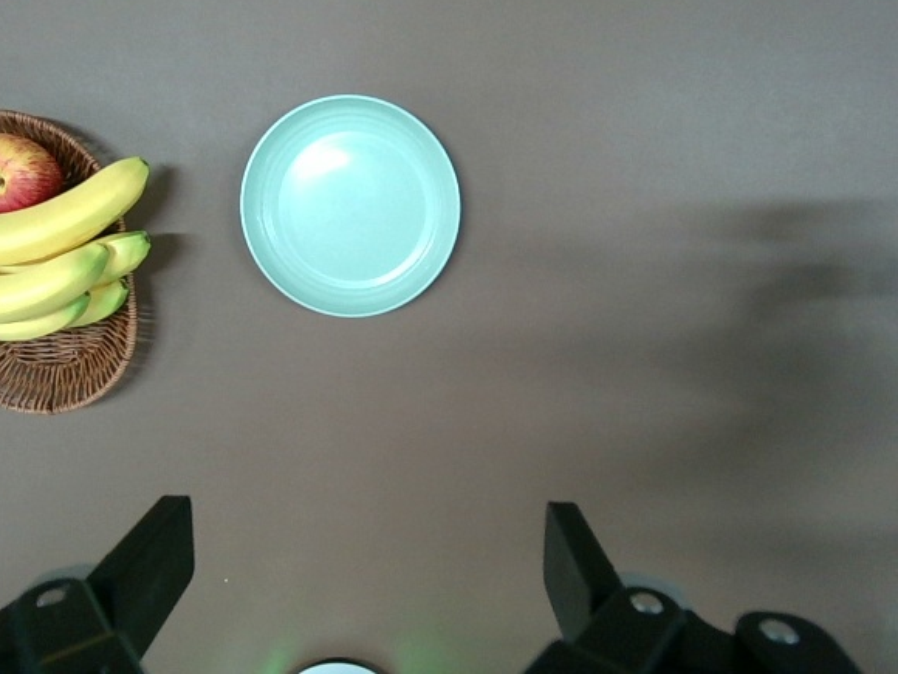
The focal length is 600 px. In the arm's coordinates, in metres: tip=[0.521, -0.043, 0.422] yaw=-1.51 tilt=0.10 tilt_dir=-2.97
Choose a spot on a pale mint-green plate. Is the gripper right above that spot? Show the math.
Pale mint-green plate: at (352, 205)
Going straight down, the gripper lands at: (391, 293)
Gap right in the image ≈ -0.034 m
Gap up in the image ≈ 0.082 m
Image right, in the arm's axes = (cos(yaw), sin(yaw)) = (cos(-1.51), sin(-1.51)) = (0.061, -0.998)
Image up, in the arm's axes = (-sin(yaw), cos(yaw)) = (0.998, 0.061)
Move = gap right × image right + gap up × image up = -0.034 × (0.061, -0.998) + 0.082 × (0.998, 0.061) = (0.080, 0.039) m
Goal = tip + move = (0.521, -0.043) + (0.080, 0.039) = (0.601, -0.004) m
Length of the move = √(0.080² + 0.039²) = 0.089 m
Lined up (within 0.02 m)? 0.089 ≥ 0.02, so no
